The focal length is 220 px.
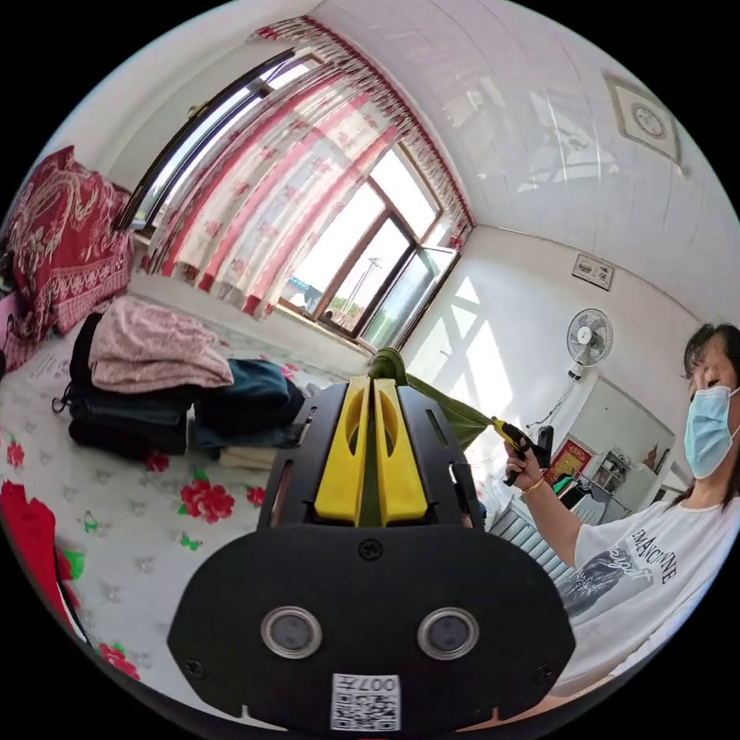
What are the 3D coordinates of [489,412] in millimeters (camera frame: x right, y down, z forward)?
(1062, 368, 1777)

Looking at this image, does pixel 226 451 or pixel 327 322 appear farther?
pixel 327 322

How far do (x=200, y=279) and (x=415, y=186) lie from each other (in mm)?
2196

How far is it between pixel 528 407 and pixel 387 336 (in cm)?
158.6

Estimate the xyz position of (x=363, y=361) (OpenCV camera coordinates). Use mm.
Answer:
(-74, -91, 2404)

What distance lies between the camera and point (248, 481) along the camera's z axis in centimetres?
55.0

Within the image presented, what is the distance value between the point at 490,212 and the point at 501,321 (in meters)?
1.331

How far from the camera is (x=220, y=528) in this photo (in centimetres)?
36.4

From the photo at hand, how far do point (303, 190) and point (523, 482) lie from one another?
1.921 m

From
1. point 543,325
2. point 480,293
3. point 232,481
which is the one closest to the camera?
point 232,481

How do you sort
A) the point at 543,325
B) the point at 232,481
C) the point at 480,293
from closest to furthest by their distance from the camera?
the point at 232,481 < the point at 543,325 < the point at 480,293

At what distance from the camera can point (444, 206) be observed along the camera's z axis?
1.910 meters

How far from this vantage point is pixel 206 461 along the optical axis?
0.508 metres

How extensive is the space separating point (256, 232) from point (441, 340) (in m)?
1.913

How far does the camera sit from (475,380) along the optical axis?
192.6cm

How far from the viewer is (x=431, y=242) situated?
7.491 ft

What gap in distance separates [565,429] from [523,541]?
1.021 meters

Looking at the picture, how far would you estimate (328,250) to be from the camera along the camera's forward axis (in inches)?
69.56

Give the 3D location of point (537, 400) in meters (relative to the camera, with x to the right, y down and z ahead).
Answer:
(1.412, 0.244, 1.537)

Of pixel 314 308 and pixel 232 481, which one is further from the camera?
pixel 314 308

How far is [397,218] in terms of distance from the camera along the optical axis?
1.975 m

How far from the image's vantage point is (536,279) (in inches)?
67.81

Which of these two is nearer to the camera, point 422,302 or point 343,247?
point 343,247
